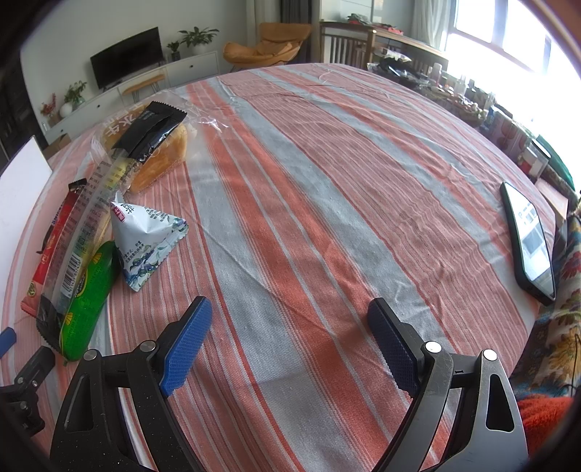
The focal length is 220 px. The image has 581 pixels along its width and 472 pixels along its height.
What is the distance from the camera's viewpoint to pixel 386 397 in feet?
0.287

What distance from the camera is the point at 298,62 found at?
74.48 inches

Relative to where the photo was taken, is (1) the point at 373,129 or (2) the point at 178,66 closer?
(1) the point at 373,129

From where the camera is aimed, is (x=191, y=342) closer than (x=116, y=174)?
Yes

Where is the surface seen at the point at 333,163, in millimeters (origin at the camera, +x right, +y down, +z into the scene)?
(43, -70, 195)

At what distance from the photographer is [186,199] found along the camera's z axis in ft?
0.562

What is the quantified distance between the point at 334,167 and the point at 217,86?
368 millimetres

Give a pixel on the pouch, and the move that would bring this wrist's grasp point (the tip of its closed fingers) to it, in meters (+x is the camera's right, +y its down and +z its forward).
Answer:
[145,240], offset (-0.092, -0.036, -0.007)

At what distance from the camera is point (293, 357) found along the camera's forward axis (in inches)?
4.09

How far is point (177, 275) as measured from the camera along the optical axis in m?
0.131

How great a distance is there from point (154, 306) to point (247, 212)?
92 mm

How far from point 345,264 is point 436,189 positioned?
132mm

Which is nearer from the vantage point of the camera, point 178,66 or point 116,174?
point 116,174

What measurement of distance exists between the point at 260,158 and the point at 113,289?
17.0 centimetres

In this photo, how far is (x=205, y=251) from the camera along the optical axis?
0.142m

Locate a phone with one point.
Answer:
[530,240]

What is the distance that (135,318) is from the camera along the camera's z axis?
0.112 m

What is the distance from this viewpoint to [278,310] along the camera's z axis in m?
0.119

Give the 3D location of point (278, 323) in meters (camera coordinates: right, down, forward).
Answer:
(-0.005, 0.045, 0.115)
